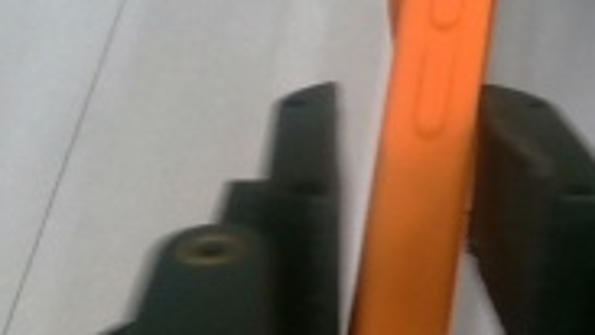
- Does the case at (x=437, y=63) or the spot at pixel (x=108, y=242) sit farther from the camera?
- The spot at pixel (x=108, y=242).
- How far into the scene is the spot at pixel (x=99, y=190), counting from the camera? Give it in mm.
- Roughly 194 millimetres.
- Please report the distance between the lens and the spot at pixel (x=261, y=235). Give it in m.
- Roughly 0.082 metres.
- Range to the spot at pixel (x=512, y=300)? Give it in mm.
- Roughly 87 millimetres.
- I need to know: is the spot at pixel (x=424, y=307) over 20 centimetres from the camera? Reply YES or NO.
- NO.
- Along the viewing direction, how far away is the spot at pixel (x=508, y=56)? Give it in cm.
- Roughly 21.2 centimetres.
